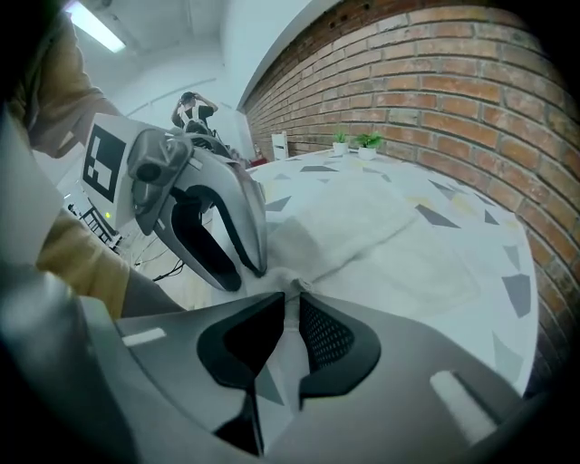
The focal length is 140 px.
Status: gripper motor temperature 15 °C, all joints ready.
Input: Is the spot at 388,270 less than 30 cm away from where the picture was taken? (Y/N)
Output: Y
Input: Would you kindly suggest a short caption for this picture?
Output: Two grippers handling a pale cloth
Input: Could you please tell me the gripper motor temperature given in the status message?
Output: 15 °C
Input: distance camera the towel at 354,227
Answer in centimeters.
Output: 16.6 cm
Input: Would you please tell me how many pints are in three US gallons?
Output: There are 24 US pints in three US gallons.
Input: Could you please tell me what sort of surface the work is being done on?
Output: A white tabletop with scattered geometric shapes
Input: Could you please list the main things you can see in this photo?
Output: I can see two grippers, a pale cloth on a patterned table, two small potted plants, a brick wall and a person in the background.
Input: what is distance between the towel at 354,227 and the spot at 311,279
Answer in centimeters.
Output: 8.9 cm
